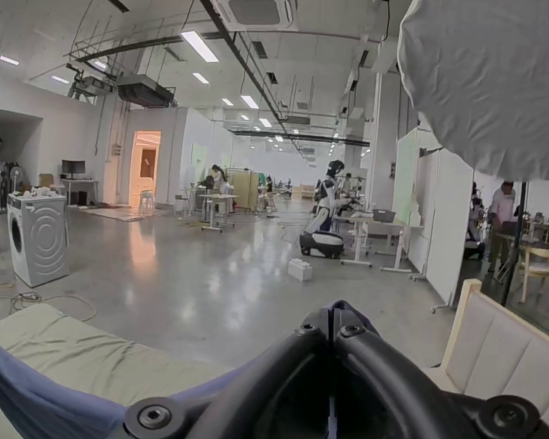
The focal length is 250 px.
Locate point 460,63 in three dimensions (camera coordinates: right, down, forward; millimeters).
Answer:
(535, -476, 521)

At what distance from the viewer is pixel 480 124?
0.599 meters

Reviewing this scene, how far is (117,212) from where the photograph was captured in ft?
19.768

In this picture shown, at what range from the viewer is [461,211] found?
2004 mm

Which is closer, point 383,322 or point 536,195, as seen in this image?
point 383,322

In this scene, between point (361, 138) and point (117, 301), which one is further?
point (361, 138)

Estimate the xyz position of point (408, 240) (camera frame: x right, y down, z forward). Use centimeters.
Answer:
(219.5, 37.2, 377.6)

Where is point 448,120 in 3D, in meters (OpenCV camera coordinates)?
(0.585, -0.344, 0.681)

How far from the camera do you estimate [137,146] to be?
22.487ft

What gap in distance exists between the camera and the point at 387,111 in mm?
5116

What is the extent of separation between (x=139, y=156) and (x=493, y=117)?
8.100m

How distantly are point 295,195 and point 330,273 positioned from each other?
163.63 inches

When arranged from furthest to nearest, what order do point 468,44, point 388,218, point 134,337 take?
point 388,218 > point 134,337 > point 468,44

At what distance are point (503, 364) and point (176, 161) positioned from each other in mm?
7505

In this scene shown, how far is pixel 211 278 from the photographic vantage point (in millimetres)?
2922

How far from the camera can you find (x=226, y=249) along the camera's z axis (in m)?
4.175

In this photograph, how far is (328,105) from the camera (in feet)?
24.377

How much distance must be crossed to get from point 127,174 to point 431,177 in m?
7.634

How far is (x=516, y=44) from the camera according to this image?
346mm

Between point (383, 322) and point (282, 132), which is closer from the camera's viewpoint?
point (383, 322)

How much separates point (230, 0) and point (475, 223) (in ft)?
18.090

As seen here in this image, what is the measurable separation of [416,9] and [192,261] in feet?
11.673

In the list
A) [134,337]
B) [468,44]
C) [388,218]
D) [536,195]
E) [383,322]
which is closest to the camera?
[468,44]
